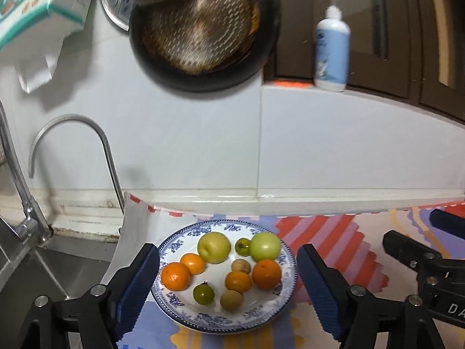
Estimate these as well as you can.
Which side of the big yellow-green fruit at x=213, y=246, right or left from the camera's view, is farther from the bottle at x=332, y=39 for a hand to reach in?
=> left
If this photo were printed on clear film and viewed from the front, would the big yellow-green fruit at x=213, y=246 be on the right or left of the bottle at x=332, y=39?
=> left
